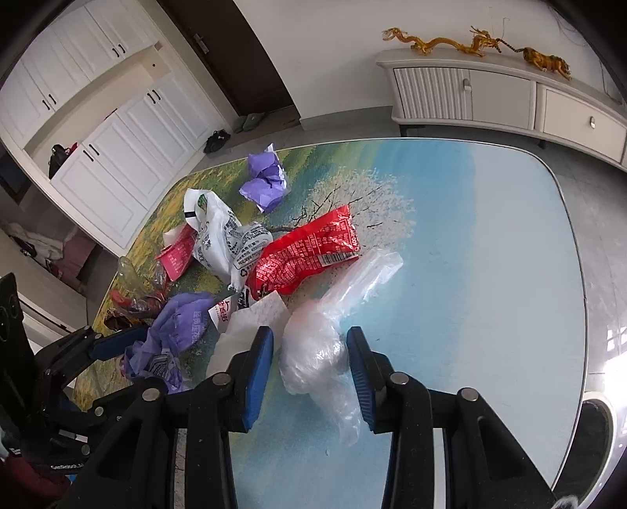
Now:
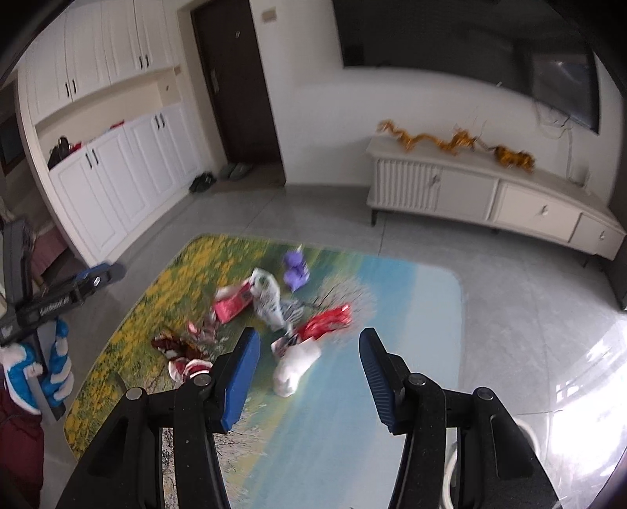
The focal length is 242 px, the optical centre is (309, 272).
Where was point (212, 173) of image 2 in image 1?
[224, 130]
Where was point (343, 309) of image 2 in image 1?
[333, 221]
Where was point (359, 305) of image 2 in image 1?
[379, 214]
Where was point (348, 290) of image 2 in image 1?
[356, 194]
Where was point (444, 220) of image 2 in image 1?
[484, 134]
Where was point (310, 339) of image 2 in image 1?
[276, 293]
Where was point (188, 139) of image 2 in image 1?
[190, 105]
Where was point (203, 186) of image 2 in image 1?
[217, 144]
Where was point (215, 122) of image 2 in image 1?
[214, 81]
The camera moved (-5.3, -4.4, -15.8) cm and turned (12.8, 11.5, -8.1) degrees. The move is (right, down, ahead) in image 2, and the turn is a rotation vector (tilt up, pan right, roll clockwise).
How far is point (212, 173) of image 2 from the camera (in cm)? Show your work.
Same point in image 1: (224, 130)
Lens distortion: too large to triangulate
Depth: about 216.9 cm
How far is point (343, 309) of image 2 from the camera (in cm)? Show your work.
Same point in image 1: (333, 221)
Lens distortion: small
With the camera's turn undone = (333, 221) rotated by (-12.8, -11.5, 8.1) degrees = (287, 276)
Shift in x = 287 - 343 = -56 px
Pixels from centre = 287 - 309 = -22 px
Depth = (focal length * move right - pixels from centre * move ahead) / shift = (242 * (-5.3) - (-22) * (-15.8)) / (-56) = (-1282.6 - 347.6) / (-56) = -1630.2 / (-56) = 29.1 cm
